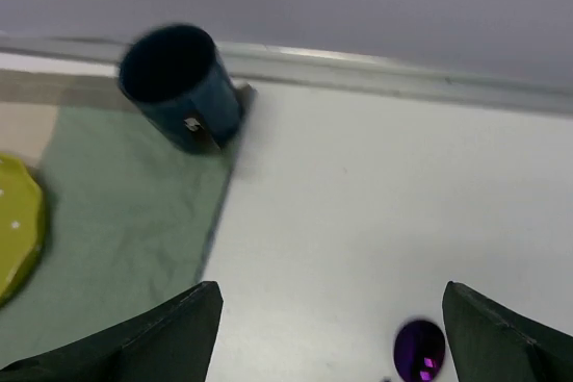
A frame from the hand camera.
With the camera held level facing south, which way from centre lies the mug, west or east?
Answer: east
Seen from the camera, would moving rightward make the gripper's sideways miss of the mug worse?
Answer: yes
